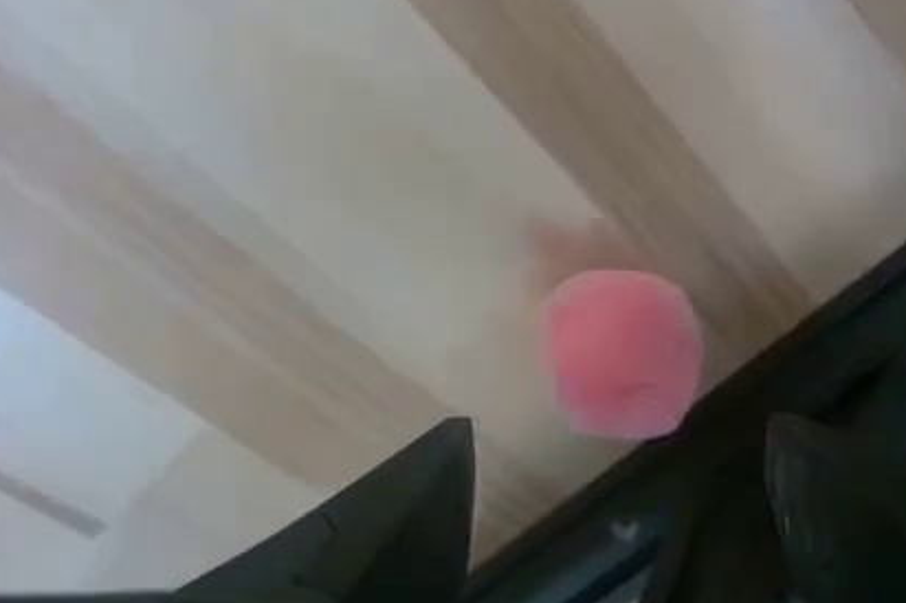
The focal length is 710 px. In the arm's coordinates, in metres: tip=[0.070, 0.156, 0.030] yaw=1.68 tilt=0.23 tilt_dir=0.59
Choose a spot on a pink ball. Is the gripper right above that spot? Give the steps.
Pink ball: pixel (621, 353)
Where the gripper would land: (599, 356)
Error right in the picture ≈ 0.004 m
Error up in the picture ≈ 0.001 m
Picture right, in the arm's axes = (cos(yaw), sin(yaw)) = (cos(1.68), sin(1.68)) = (-0.109, 0.994)
Picture up, in the arm's axes = (-sin(yaw), cos(yaw)) = (-0.994, -0.109)
Move = error right × picture right + error up × picture up = 0.004 × (-0.109, 0.994) + 0.001 × (-0.994, -0.109) = (-0.001, 0.004) m
New position = tip + move = (0.070, 0.156) + (-0.001, 0.004) = (0.069, 0.160) m
Distance to move = √((-0.001)² + 0.004²) = 0.004 m
Lined up (within 0.02 m)? 0.004 < 0.02, so yes
